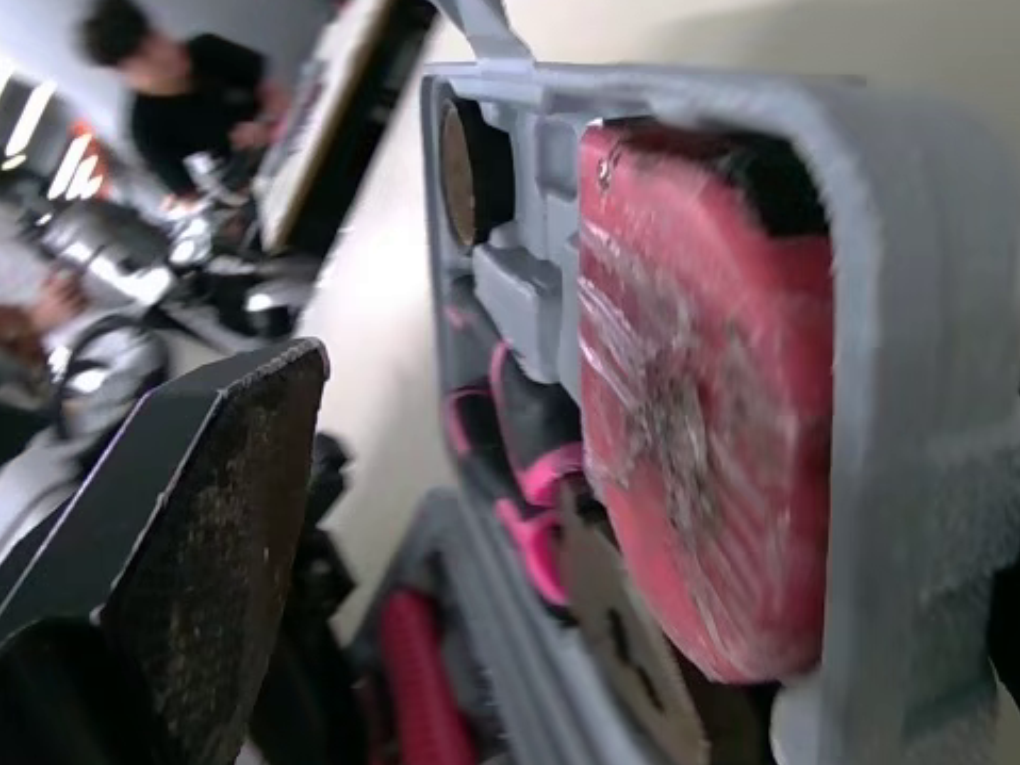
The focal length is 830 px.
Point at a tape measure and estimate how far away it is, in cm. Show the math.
Pixel: (697, 399)
Endpoints: (705, 131), (705, 674)
Size in pixels = 674 - 131 = 543 px
Real size ~ 5.3 cm
Distance from the camera = focal length * real size / size in pixels = 830 * 5.3 / 543 = 8.1 cm
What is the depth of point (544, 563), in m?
0.18
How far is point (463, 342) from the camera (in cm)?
23.5
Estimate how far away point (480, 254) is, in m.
0.18
